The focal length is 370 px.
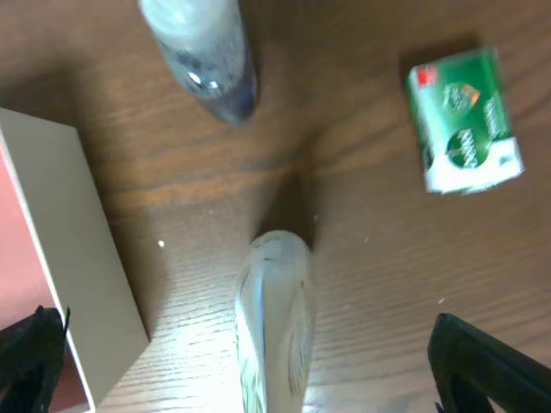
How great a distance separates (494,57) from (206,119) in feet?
0.670

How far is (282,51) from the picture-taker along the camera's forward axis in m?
0.283

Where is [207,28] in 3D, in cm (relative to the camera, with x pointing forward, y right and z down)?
(15.4, -2.9, -7.5)

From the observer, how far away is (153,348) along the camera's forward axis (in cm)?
29.8

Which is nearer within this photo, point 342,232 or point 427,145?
point 427,145

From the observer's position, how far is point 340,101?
28.5cm

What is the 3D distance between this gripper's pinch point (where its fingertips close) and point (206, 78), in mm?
139

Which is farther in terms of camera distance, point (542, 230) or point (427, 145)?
point (542, 230)

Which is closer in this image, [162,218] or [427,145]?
[427,145]

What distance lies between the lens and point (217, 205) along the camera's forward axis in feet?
0.955

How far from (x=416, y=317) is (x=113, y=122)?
282 millimetres

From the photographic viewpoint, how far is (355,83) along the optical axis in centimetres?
28.4

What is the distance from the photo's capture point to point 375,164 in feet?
0.942

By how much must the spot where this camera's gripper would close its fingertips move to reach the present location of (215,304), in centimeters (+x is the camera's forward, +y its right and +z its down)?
(20.1, -4.1, 4.4)

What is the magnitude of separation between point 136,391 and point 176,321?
0.071 m

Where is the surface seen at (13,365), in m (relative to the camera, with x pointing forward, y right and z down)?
(0.071, -0.053, 0.032)

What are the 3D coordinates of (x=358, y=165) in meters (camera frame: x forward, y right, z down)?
(0.287, 0.062, -0.031)

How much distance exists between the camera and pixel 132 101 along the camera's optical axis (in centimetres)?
28.8

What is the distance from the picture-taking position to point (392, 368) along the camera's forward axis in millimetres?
296

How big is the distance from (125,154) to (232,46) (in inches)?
6.14

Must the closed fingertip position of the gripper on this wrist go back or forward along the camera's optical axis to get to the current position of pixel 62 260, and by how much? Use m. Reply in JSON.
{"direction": "forward", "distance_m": 0.121}

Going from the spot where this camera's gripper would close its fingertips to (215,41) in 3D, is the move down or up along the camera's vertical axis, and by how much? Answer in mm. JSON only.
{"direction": "up", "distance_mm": 108}

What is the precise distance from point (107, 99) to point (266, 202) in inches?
6.01

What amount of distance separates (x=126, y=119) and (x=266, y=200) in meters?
0.129

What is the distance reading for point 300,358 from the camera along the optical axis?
0.131 meters
